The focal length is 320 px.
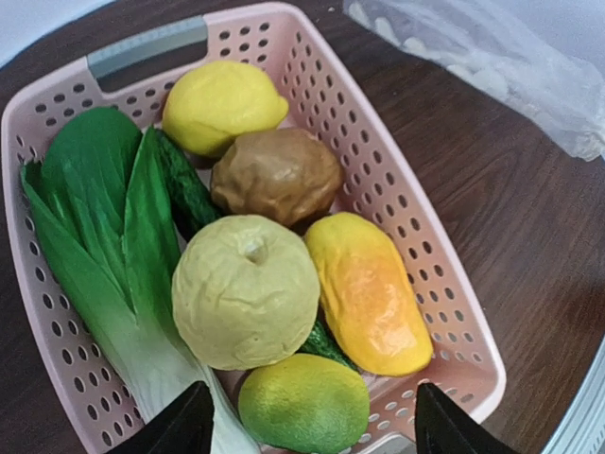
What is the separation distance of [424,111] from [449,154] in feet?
0.169

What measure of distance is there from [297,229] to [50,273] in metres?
0.150

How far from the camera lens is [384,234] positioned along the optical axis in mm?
187

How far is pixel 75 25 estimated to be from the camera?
0.235m

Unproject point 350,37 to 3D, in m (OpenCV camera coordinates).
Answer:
(0.043, -0.216, 0.298)

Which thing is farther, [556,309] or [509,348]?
[556,309]

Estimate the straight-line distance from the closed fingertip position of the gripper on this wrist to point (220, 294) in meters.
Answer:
0.051

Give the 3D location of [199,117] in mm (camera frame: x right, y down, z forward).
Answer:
(-68, -73, 179)

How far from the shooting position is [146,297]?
0.134 m

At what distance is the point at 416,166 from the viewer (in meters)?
0.270

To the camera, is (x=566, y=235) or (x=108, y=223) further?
(x=566, y=235)

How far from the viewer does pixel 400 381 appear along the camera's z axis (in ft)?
0.704

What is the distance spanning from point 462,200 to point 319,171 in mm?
164

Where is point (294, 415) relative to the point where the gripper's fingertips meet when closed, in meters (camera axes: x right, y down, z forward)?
(-0.009, 0.033, 0.044)

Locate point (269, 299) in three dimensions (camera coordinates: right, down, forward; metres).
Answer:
(-0.016, 0.024, 0.120)

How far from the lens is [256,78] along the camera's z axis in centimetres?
18.5

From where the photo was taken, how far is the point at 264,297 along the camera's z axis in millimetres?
119

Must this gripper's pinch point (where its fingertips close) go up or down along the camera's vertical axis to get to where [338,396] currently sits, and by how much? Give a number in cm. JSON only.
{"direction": "down", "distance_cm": 2.5}

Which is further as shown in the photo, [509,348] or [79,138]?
[509,348]

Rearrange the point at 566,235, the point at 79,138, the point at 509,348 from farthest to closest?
the point at 566,235
the point at 509,348
the point at 79,138

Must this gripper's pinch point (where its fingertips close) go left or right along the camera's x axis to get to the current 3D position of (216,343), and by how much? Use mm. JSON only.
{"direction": "left", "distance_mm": 39}

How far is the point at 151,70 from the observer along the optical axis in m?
0.174

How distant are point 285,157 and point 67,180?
0.388 feet

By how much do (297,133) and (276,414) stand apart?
0.506ft

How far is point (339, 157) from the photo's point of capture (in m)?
0.211

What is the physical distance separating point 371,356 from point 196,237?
0.390 feet

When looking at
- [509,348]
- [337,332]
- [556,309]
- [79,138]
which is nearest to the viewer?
[79,138]
